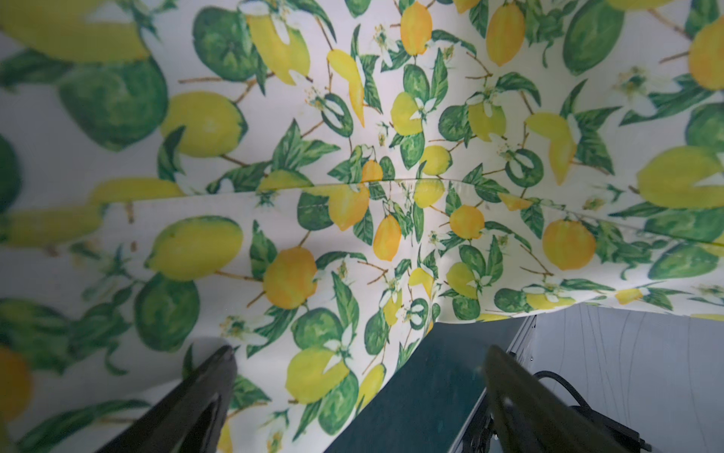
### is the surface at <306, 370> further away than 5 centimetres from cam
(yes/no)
Yes

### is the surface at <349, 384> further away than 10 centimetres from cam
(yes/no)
Yes

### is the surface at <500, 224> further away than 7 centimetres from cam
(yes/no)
Yes

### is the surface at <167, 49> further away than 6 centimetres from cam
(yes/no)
Yes

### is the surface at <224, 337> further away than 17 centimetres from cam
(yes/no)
No

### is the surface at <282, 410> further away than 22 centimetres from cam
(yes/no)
No

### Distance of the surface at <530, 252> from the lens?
16.4 centimetres

